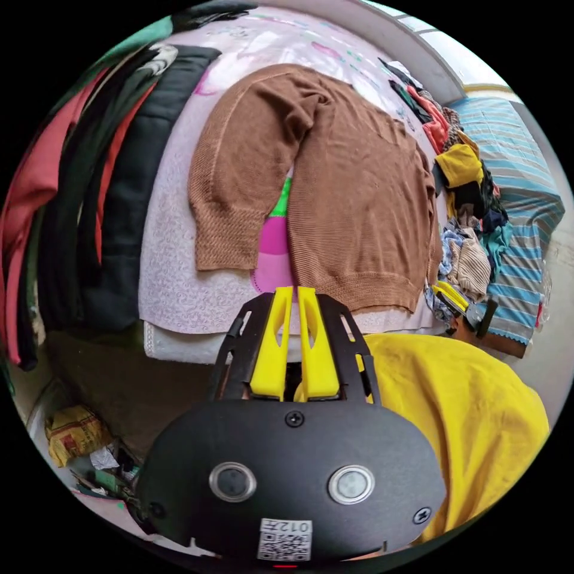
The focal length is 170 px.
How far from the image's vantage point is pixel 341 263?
0.257m

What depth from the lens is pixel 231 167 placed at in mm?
165

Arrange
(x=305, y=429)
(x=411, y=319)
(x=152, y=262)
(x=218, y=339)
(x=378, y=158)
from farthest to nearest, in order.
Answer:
(x=411, y=319) > (x=378, y=158) > (x=218, y=339) > (x=152, y=262) > (x=305, y=429)

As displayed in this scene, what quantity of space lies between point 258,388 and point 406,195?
1.635 feet

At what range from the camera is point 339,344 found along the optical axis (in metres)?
0.079

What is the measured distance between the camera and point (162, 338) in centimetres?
18.4

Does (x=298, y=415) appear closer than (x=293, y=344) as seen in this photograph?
Yes

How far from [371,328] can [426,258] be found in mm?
311

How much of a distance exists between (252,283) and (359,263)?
0.602ft

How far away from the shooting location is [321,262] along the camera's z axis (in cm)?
24.1

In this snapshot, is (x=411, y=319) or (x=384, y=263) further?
(x=411, y=319)

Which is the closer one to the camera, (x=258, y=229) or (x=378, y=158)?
(x=258, y=229)

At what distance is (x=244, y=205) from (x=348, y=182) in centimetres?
18.8

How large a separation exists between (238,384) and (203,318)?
151 mm

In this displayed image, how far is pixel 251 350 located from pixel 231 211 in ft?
0.544

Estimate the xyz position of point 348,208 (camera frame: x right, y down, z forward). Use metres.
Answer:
(0.098, -0.140, 0.252)

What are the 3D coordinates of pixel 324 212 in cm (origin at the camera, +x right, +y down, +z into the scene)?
(5.2, -11.9, 23.2)

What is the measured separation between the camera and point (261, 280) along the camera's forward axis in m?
0.221

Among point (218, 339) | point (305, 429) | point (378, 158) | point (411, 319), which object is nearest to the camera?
point (305, 429)

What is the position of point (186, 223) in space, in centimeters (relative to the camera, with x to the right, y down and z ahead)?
(-11.9, -7.9, 16.4)

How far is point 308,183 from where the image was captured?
0.701 ft

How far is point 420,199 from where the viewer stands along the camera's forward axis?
1.163ft

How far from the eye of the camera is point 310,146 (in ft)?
0.666
